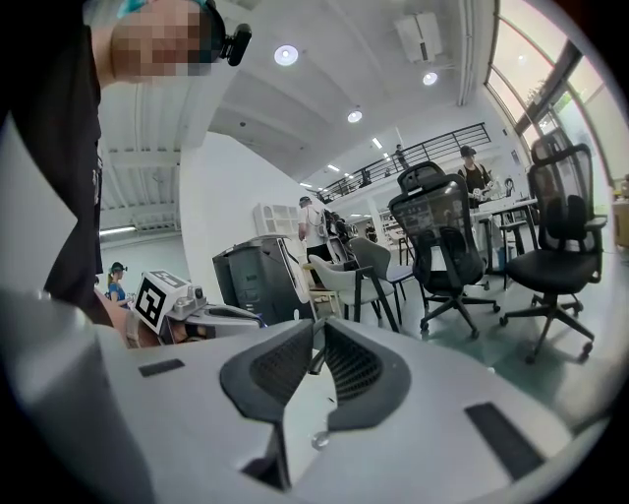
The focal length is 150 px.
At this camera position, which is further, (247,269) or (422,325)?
(247,269)

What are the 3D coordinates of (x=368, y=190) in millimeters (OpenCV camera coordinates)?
(2082, -2403, 5797)

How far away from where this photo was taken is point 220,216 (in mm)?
2309

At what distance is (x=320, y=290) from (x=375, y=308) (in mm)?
567

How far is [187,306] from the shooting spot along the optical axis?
0.551 feet

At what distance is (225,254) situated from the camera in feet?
4.358

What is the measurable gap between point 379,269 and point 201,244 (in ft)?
5.540

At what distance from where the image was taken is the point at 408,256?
279.7cm

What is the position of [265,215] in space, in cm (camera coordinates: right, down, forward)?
(-102.1, -64.7, 278.1)

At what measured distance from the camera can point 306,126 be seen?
482.2 centimetres

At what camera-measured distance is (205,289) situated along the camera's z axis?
1.248m

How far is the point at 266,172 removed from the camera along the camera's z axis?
11.119 ft

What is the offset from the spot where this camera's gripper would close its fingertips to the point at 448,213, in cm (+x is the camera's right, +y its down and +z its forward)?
(74.6, -25.1, 56.4)

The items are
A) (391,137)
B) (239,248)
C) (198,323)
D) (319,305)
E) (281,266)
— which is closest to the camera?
(198,323)

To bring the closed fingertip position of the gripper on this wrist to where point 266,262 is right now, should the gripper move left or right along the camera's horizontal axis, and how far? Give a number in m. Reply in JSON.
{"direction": "left", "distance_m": 0.464}

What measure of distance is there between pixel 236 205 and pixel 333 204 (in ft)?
16.129

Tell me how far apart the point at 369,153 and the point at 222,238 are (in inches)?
253.62

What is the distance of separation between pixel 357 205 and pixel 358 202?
137mm

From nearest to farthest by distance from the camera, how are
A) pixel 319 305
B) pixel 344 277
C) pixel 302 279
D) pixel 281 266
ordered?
1. pixel 344 277
2. pixel 281 266
3. pixel 302 279
4. pixel 319 305

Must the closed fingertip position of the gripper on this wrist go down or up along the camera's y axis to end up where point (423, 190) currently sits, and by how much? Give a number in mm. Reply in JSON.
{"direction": "up", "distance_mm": 375}

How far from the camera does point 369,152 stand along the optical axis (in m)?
5.581

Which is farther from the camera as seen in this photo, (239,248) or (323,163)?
(323,163)

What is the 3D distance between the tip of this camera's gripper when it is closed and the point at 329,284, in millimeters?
888

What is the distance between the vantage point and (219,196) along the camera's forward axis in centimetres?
235.6

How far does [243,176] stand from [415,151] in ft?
19.455

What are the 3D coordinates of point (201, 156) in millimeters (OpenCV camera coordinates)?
(-1422, -1128, 1371)

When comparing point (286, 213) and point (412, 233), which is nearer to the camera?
point (412, 233)
